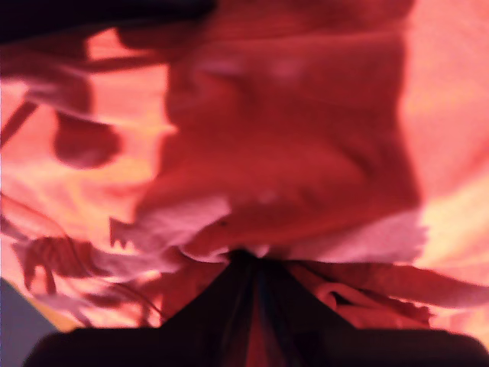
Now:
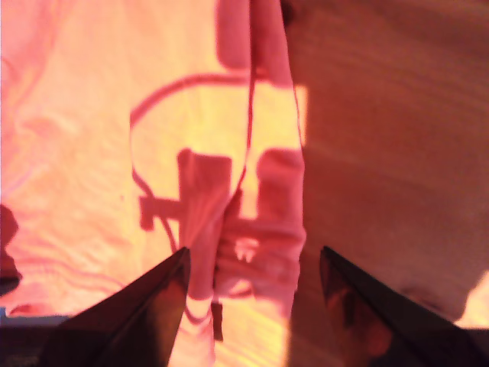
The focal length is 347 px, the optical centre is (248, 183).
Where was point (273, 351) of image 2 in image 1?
out of view
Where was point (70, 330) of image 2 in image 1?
on the gripper
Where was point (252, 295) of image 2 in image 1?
out of view
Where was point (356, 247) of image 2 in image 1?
out of view
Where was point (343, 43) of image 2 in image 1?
out of view
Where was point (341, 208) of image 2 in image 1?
out of view
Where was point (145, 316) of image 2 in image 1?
on the gripper
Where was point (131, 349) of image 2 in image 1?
on the gripper
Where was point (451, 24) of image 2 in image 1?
out of view
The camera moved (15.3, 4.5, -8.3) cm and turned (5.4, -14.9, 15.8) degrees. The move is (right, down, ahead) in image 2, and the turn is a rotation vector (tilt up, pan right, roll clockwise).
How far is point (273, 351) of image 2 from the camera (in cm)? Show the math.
In image 1: out of view, so can't triangulate
Depth ≈ 18.5 cm
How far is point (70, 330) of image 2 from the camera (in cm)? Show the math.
In image 1: it moves with the camera, so can't triangulate
Depth ≈ 6.1 cm
